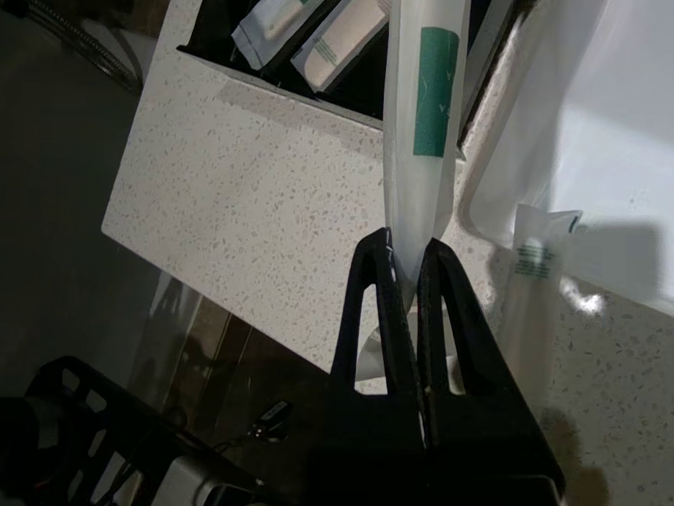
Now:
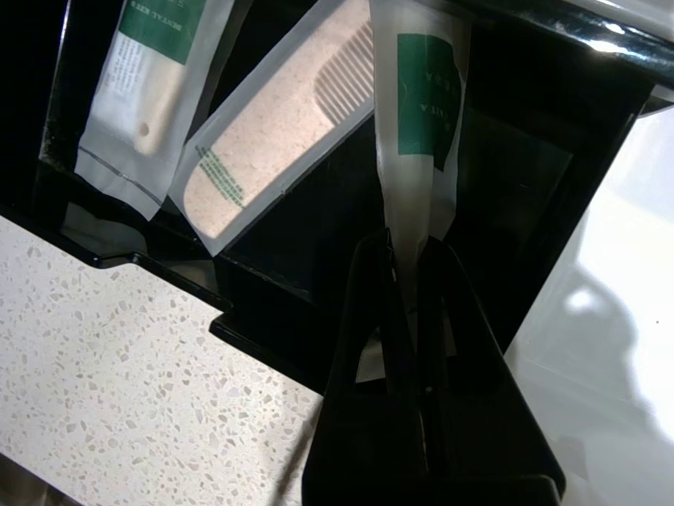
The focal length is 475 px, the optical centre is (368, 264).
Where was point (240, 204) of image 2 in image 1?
[335, 64]
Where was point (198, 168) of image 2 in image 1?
[313, 48]
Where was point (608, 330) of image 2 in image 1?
[545, 117]
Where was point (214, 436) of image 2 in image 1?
[305, 231]
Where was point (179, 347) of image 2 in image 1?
[290, 175]
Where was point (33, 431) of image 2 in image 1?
[191, 252]
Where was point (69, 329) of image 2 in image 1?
[225, 177]
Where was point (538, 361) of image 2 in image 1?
[504, 143]
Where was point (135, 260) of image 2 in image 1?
[278, 84]
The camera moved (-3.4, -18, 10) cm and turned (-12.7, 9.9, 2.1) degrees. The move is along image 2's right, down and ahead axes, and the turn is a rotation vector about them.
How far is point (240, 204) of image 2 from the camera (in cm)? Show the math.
Same point in image 1: (335, 64)
Lens distortion: small
Corrected for the turn = (335, 64) rotated by (12.7, -9.9, -2.1) degrees = (229, -81)
Shift in y = -81 - 204 = -285 px
Pixels from centre = -81 - 264 = -345 px
Depth = (focal length × move down - pixels from centre × move ahead) / shift = (475 × (-18) - (-345) × 10) / (-285) = (-8550 - (-3450)) / (-285) = -5100 / (-285) = 17.9 cm
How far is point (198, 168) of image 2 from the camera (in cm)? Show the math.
Same point in image 1: (313, 48)
Lens distortion: small
Corrected for the turn = (313, 48) rotated by (12.7, -9.9, -2.1) degrees = (201, -105)
Shift in y = -105 - 168 = -273 px
Pixels from centre = -105 - 264 = -369 px
Depth = (focal length × move down - pixels from centre × move ahead) / shift = (475 × (-18) - (-369) × 10) / (-273) = (-8550 - (-3690)) / (-273) = -4860 / (-273) = 17.8 cm
